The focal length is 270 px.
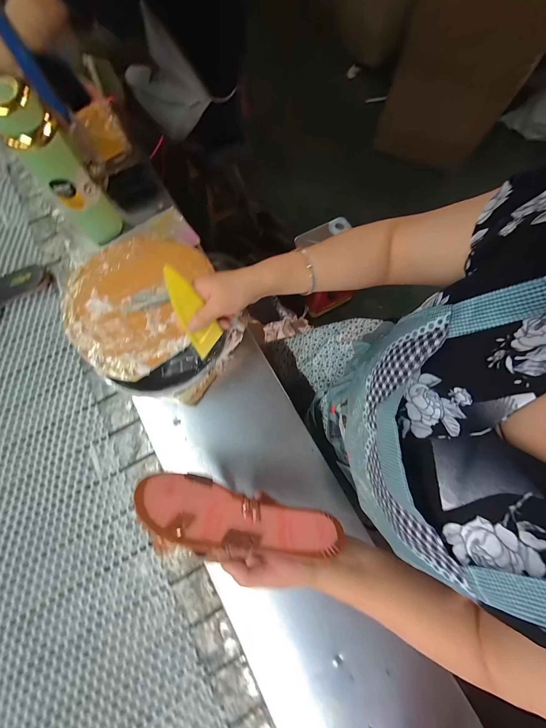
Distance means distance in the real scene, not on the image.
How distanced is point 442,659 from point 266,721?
289 millimetres

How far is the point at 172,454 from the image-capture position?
45.5 cm

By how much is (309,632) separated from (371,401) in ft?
1.248

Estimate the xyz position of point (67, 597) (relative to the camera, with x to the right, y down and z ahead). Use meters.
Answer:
(-0.325, 0.370, 0.425)

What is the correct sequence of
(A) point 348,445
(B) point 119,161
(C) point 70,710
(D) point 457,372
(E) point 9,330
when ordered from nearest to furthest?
(D) point 457,372, (A) point 348,445, (C) point 70,710, (E) point 9,330, (B) point 119,161

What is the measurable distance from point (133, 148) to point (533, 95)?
2.430 meters

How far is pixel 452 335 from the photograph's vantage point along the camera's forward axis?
224mm

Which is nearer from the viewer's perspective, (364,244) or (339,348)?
(364,244)

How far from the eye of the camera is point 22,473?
0.474 m

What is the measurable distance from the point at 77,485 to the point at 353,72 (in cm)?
261.5

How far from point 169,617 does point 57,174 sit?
0.725 metres

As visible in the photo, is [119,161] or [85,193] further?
[119,161]

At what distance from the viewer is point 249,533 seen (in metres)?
0.300

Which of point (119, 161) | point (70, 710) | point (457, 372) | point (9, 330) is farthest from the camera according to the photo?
point (119, 161)

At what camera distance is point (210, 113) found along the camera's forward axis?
87.4 centimetres

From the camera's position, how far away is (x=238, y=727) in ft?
1.263

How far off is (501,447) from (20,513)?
0.679 m

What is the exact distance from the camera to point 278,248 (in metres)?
1.550

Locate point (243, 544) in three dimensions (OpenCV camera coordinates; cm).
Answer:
(-3.2, 19.5, 28.9)

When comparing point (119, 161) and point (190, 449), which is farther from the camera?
point (119, 161)

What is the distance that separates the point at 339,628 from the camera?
1.333 feet

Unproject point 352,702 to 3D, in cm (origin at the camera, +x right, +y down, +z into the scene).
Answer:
(11.1, 47.5, 37.7)

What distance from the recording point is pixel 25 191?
0.632m
